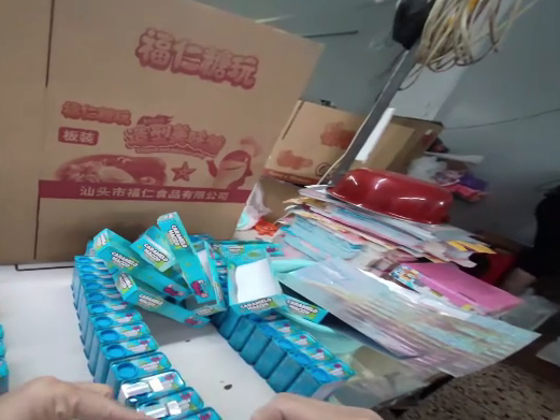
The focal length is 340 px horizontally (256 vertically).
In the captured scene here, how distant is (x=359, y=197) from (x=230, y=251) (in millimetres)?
361

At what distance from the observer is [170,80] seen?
620 mm

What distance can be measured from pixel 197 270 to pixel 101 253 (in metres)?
0.174

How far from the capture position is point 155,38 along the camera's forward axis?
1.845 feet

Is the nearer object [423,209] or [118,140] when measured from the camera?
[118,140]

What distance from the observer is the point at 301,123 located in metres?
1.171

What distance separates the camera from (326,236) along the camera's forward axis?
98.4 cm

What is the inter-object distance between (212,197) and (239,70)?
37.1 cm

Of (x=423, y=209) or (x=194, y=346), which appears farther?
(x=423, y=209)

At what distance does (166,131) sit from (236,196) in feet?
1.056

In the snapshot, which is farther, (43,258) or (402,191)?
(402,191)

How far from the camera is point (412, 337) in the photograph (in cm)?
68.2

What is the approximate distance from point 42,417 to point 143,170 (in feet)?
2.083

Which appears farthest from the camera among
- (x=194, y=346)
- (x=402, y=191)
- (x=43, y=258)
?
(x=402, y=191)

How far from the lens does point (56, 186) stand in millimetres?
586

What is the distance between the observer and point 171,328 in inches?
23.59

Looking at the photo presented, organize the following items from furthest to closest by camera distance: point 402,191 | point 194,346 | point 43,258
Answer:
point 402,191, point 43,258, point 194,346

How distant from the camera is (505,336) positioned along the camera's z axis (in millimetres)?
717

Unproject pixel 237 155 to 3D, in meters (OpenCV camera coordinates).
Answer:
(-0.104, -0.176, 0.848)

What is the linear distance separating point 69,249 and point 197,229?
0.369 metres

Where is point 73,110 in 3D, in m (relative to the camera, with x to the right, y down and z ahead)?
(-0.355, -0.241, 0.529)

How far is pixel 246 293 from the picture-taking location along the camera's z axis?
2.197ft

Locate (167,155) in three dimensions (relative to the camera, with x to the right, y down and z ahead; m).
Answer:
(-0.241, -0.162, 0.716)
